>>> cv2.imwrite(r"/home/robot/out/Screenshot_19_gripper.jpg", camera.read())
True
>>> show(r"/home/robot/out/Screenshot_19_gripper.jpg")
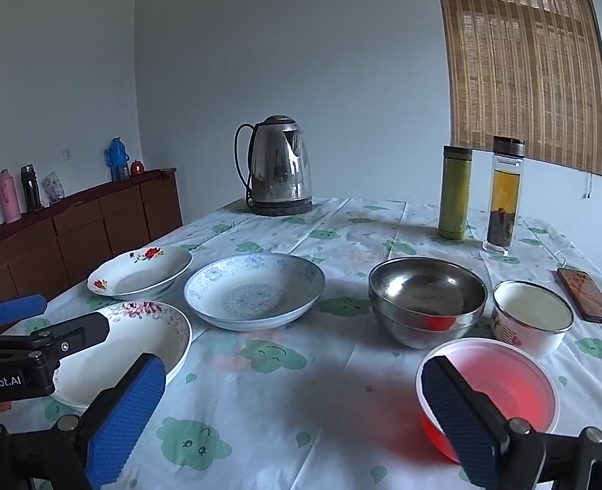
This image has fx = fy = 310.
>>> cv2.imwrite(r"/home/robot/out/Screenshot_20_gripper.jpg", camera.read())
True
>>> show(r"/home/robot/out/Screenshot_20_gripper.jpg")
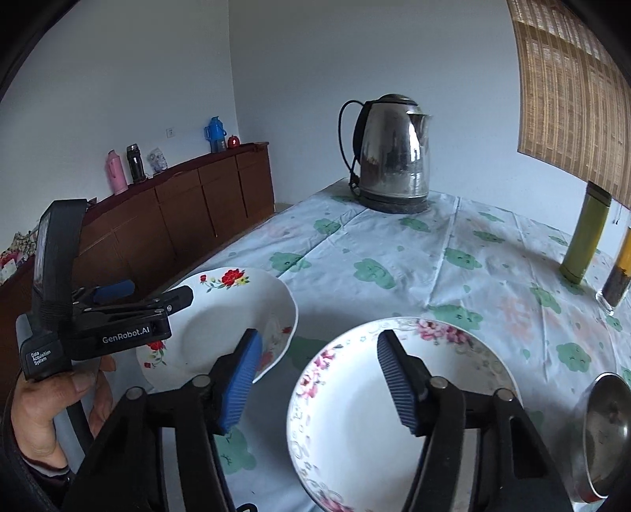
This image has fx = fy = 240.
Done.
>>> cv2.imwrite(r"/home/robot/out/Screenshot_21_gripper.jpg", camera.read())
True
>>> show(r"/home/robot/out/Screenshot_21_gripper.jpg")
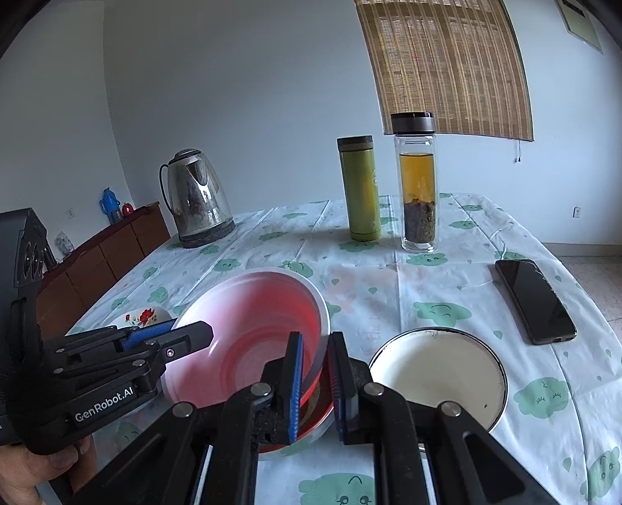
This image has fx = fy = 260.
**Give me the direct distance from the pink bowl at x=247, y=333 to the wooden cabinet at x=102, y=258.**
7.2 feet.

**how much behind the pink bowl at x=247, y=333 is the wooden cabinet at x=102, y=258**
4.6 feet.

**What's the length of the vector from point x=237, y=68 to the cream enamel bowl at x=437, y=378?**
6.9 feet.

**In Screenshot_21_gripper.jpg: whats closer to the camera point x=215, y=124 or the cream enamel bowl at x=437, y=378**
The cream enamel bowl at x=437, y=378.

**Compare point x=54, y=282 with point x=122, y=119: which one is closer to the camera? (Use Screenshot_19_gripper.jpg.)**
Point x=54, y=282.

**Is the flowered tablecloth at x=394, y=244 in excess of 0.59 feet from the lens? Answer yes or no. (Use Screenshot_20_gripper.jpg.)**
Yes.

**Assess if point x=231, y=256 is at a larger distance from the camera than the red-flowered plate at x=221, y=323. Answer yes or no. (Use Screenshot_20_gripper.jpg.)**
Yes.

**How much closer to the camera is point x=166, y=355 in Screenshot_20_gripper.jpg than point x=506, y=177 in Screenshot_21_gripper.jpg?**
3.9 feet.

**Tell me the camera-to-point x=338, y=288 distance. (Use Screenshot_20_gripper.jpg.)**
1.0 feet.

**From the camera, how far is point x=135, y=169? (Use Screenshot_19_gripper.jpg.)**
7.7 feet.

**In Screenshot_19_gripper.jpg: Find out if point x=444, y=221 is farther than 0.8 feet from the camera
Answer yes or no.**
Yes.

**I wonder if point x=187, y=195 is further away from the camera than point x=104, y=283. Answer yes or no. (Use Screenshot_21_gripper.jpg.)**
No.

